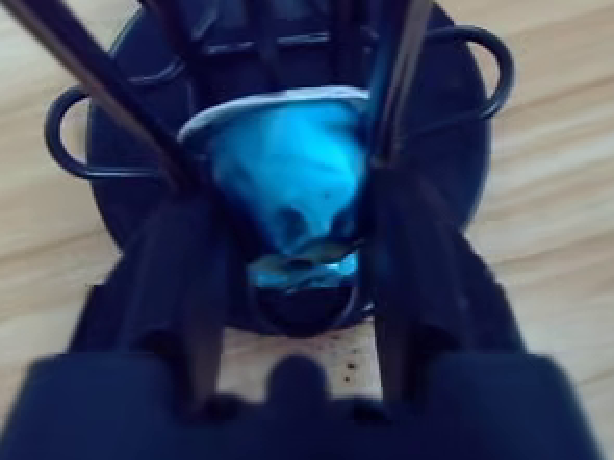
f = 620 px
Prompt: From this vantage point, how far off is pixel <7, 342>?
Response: About 6.8 inches

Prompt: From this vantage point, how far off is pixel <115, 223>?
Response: About 6.6 inches

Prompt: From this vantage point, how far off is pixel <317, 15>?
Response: About 6.6 inches

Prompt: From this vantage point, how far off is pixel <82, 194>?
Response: About 7.0 inches

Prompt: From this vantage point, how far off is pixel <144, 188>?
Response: About 6.5 inches

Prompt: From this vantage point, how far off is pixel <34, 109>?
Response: About 7.2 inches

